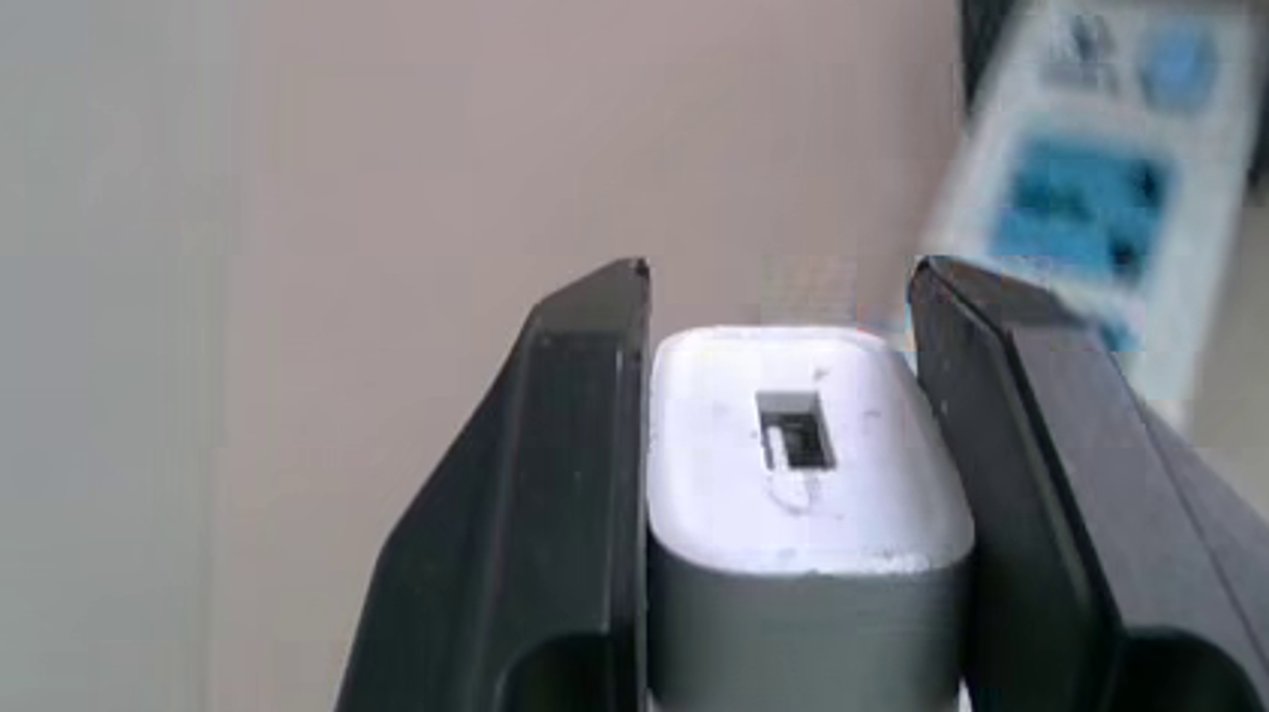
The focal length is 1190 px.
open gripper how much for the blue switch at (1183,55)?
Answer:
16 millimetres
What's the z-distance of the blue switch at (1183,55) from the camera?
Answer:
258 millimetres
